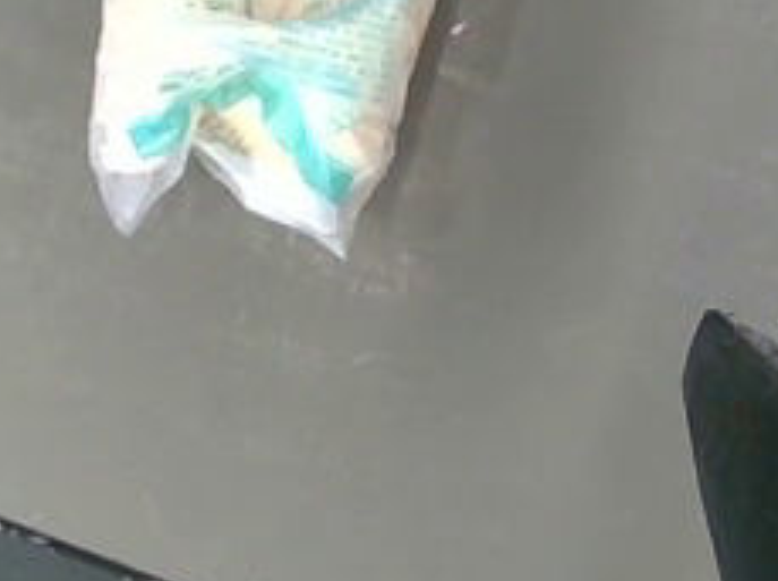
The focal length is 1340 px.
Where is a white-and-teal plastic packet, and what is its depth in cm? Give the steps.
Pixel: (270, 1)
Edges: (104, 18), (415, 50)
Apparent span = √((415 − 104)² + (50 − 18)²) = 313 px
Physical span ≈ 6.9 cm
Distance = focal length × physical span ÷ apparent span = 1340 × 6.9 ÷ 313 = 29.5 cm
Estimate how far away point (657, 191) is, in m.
0.307
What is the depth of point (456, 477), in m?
0.325
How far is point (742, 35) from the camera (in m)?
0.299
